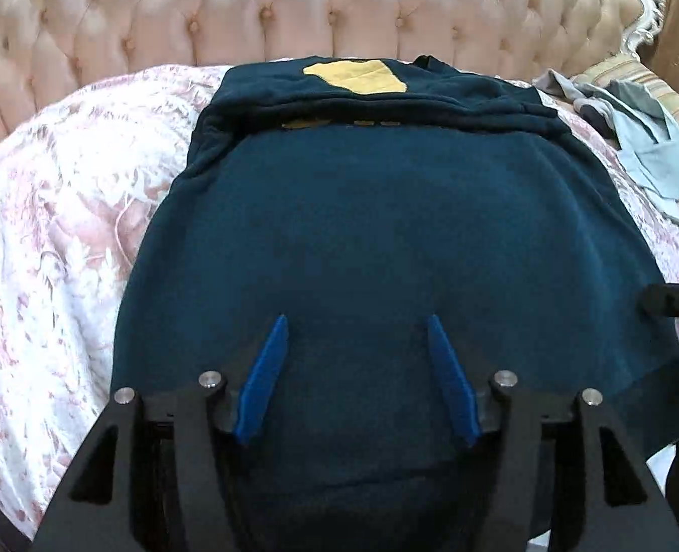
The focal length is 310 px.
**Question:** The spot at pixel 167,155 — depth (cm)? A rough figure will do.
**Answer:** 21 centimeters

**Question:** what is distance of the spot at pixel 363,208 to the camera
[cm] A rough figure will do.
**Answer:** 15 centimeters

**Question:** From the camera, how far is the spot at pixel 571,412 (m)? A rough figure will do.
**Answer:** 0.05 meters

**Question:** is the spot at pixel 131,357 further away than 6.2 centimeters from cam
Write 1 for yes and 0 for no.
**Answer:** 1

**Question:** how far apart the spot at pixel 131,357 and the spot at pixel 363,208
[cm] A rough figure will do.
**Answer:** 12 centimeters

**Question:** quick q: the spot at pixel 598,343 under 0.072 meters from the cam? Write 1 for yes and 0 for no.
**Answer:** 0

